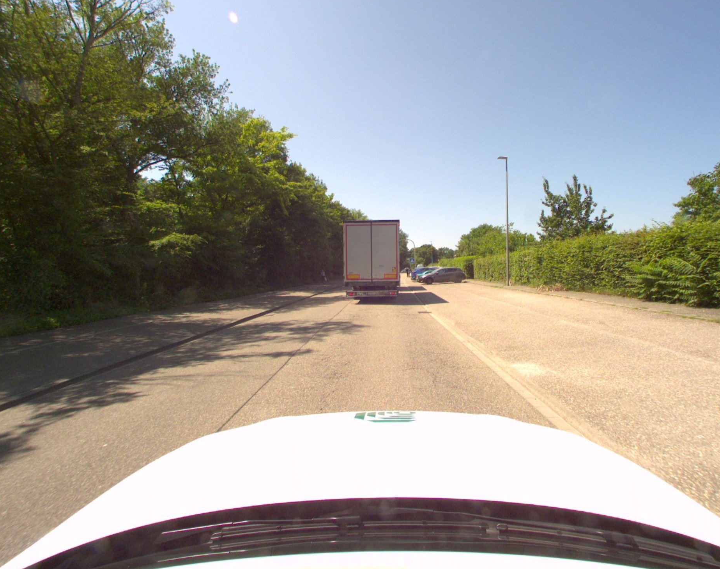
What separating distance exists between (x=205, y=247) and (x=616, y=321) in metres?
19.0

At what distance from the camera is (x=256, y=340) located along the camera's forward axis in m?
8.85

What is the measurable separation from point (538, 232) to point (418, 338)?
1916cm

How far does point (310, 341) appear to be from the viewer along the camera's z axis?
27.1ft

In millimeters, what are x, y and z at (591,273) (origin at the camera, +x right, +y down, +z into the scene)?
(9708, -478, 15293)

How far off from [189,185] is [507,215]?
18965 mm

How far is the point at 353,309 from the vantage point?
1518 centimetres

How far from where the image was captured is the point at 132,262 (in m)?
14.7

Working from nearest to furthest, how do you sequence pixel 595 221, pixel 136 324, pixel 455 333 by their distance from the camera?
pixel 455 333 → pixel 136 324 → pixel 595 221

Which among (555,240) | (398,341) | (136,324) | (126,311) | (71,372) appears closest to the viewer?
(71,372)

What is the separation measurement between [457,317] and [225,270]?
52.0ft

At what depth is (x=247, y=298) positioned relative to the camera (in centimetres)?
2177

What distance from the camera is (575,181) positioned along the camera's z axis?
71.6ft

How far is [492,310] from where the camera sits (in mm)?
12863

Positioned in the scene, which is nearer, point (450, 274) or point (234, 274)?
point (234, 274)

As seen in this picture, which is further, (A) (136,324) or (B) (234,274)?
(B) (234,274)

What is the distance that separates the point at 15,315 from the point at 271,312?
7692mm

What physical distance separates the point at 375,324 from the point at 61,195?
10058 millimetres

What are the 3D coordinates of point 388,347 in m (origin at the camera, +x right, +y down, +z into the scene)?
(0.59, 1.21, 7.50)

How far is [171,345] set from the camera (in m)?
8.94

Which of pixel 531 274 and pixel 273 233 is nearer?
pixel 531 274

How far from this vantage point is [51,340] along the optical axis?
8.95 m

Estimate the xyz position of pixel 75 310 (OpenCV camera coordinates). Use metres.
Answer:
(-9.10, 0.78, 12.73)
